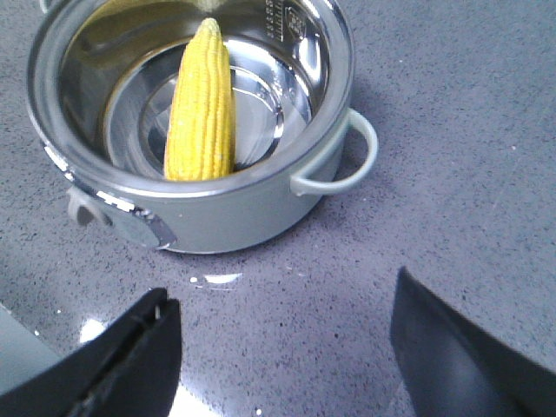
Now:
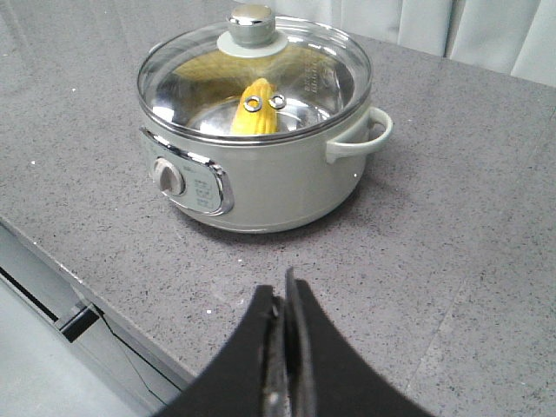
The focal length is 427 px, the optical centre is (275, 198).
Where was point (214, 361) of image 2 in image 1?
on the gripper
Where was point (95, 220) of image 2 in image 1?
[15, 224]
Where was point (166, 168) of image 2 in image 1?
[82, 207]
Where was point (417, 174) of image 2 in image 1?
[404, 148]
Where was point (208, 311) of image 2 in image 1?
hidden
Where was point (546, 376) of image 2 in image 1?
out of view
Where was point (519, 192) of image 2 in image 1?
[520, 175]
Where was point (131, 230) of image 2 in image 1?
[61, 239]
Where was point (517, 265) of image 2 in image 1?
[504, 279]
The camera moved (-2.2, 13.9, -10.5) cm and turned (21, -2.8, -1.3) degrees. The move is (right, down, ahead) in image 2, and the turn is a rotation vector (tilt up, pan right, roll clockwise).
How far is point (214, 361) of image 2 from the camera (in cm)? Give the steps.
Same point in image 1: it moves with the camera, so can't triangulate
Depth ≈ 7.7 cm
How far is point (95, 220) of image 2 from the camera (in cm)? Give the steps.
Same point in image 1: (15, 224)
Lens distortion: small
Corrected for the turn = (15, 224) rotated by (-21, 2.8, 1.3) degrees = (18, 383)
Disparity in y = 383 - 220 = 163 px
Pixels from centre = 383 - 198 = 185 px
Depth = (focal length · move down - pixels from centre · move ahead) / disparity = (427 · 13.9 - 185 · (-10.5)) / 163 = (5935.3 - (-1942.5)) / 163 = 7877.8 / 163 = 48.3 cm
